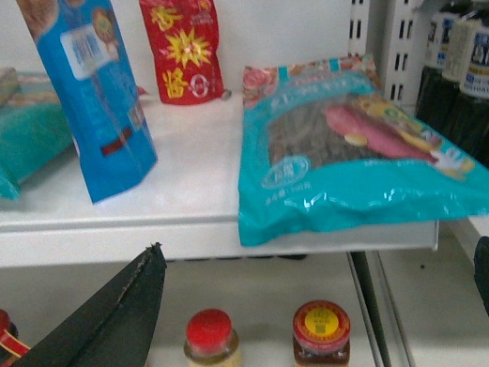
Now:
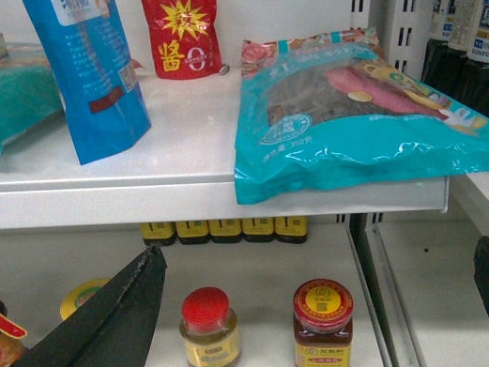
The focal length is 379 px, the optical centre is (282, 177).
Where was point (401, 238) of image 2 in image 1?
[398, 254]
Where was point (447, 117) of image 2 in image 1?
[437, 160]
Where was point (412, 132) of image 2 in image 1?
[404, 178]
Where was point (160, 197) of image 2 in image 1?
[168, 236]
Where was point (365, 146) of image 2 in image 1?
[360, 192]
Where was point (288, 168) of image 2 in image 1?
[288, 214]
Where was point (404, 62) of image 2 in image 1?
[401, 86]
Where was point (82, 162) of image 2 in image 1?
[93, 200]
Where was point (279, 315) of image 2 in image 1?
[279, 333]
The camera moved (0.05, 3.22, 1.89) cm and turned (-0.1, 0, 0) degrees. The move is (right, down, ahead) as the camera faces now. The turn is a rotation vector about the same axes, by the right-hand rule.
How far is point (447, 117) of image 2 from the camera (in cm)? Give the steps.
Same point in image 1: (437, 160)
Lens distortion: small
Without the rotation = (437, 160) rotated by (0.1, 0, 0) degrees = (437, 159)
Shift in y = 159 − 117 = 42 px
Pixels from centre = 159 − 177 = -18 px
Depth = (focal length × move down − pixels from centre × move ahead) / shift = (379 × 3.22 − (-18) × 1.89) / 42 = (1220.38 − (-34.02)) / 42 = 1254.4 / 42 = 29.9 cm
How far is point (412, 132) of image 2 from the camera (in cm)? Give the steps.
Same point in image 1: (404, 178)
Lens distortion: small
Without the rotation = (404, 178) rotated by (0.1, 0, 0) degrees = (404, 177)
Shift in y = 177 − 132 = 45 px
Pixels from centre = 177 − 177 = 0 px
Depth = (focal length × move down − pixels from centre × move ahead) / shift = (379 × 3.22 − 0 × 1.89) / 45 = (1220.38 − 0) / 45 = 1220.38 / 45 = 27.1 cm
